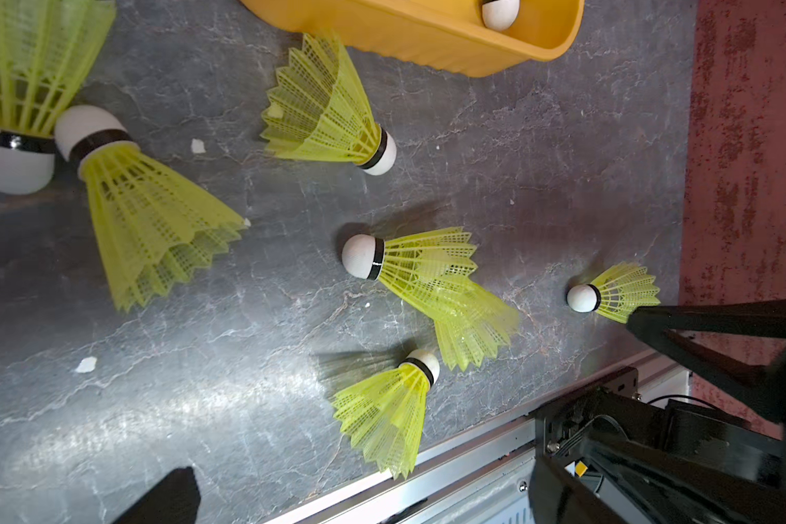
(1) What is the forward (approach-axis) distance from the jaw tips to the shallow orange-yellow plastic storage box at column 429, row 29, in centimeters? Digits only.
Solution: 16.4
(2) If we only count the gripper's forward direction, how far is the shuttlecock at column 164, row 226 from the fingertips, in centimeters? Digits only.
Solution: 6.7
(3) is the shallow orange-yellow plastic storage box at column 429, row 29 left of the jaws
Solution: No.
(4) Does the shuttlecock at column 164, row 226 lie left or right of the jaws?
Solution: left
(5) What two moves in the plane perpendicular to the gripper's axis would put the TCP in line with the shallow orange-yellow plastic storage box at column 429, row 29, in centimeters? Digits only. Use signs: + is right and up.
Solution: 3.5, 11.8
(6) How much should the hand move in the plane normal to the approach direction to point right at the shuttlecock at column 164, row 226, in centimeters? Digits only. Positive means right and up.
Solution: -7.7, 4.6
